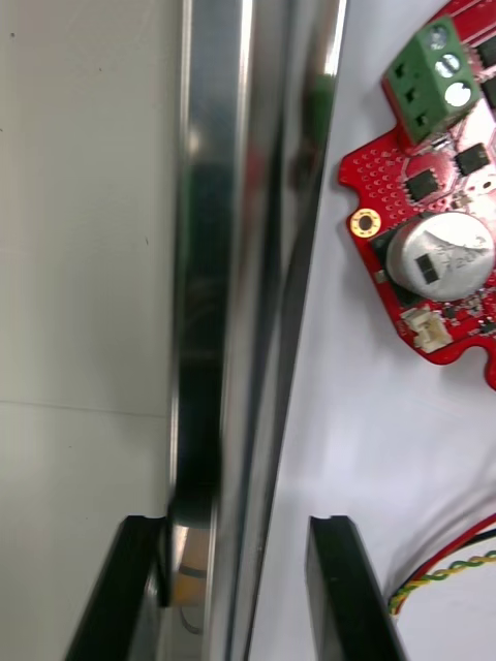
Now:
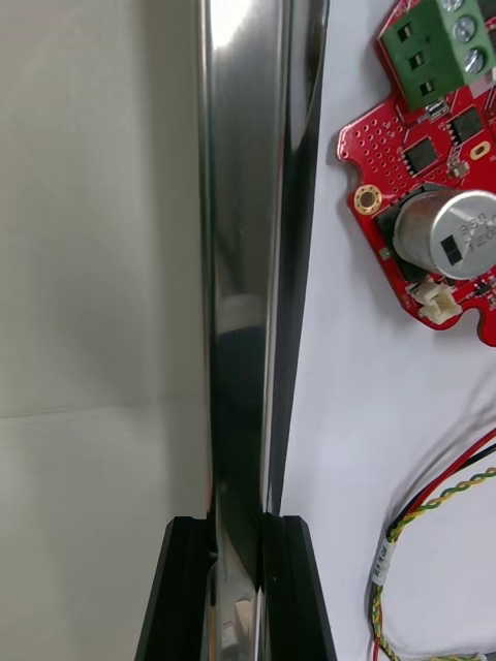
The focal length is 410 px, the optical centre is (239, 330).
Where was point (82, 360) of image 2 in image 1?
out of view
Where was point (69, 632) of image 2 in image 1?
out of view
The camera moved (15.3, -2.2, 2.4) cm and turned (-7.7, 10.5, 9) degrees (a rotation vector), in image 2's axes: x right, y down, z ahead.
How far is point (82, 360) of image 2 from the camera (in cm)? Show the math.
In image 1: out of view, so can't triangulate
Depth by eye ≈ 10.1 cm
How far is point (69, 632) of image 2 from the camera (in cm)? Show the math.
In image 1: out of view, so can't triangulate
Depth by eye ≈ 14.7 cm
